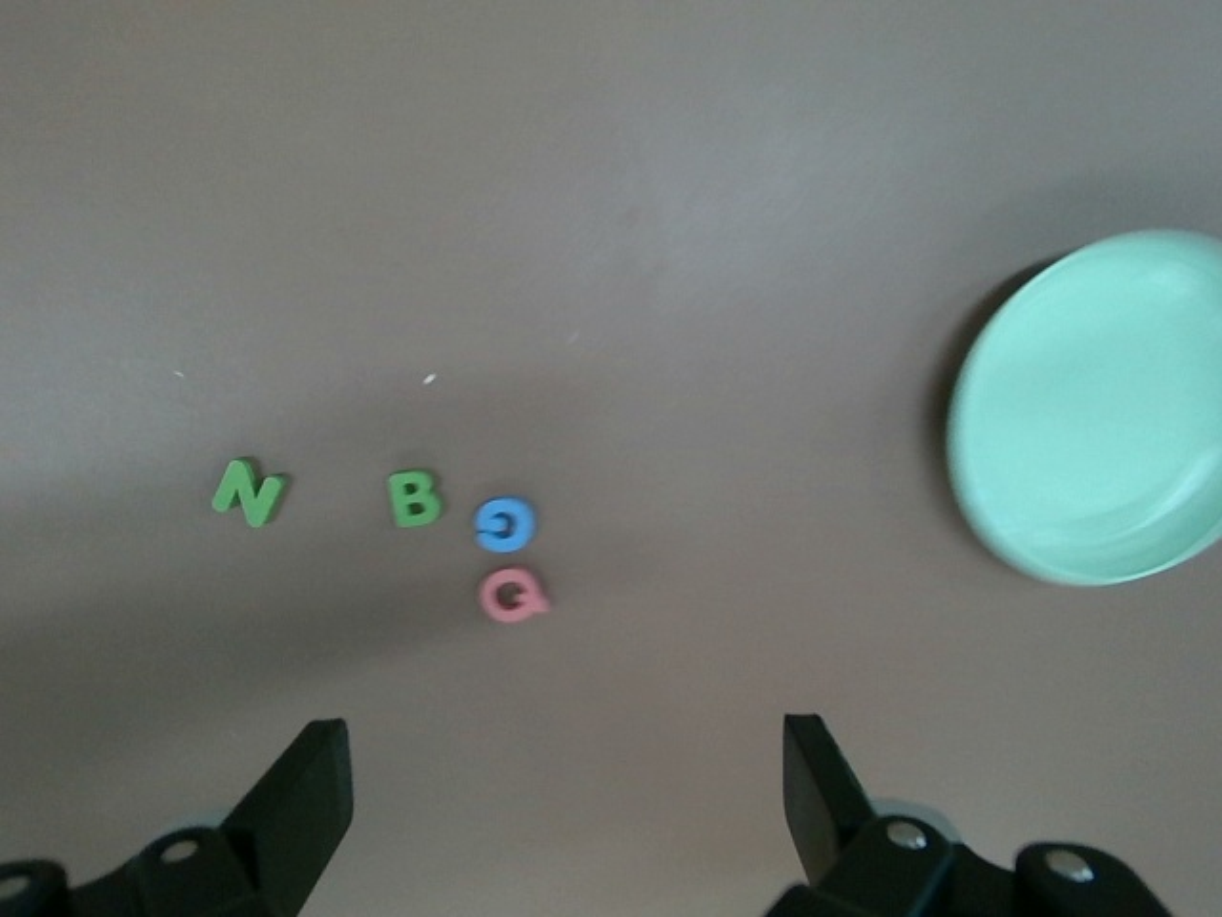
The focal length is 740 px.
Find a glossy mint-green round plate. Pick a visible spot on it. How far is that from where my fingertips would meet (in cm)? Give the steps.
Where the fingertips would meet: at (566, 730), depth ~ 16.4 cm
Glossy mint-green round plate: at (1083, 438), depth ~ 43.5 cm
Forward = object depth - fingertip depth = 43.5 - 16.4 = 27.1 cm
Right of the fingertips ~ 28.8 cm
Down from the fingertips ~ -7.3 cm
Straight-line distance = sqrt(forward**2 + right**2 + down**2) = sqrt(27.1**2 + 28.8**2 + (-7.3)**2) = 40.2 cm
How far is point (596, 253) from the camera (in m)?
0.399
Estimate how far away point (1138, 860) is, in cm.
50.1
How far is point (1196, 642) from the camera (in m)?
0.472
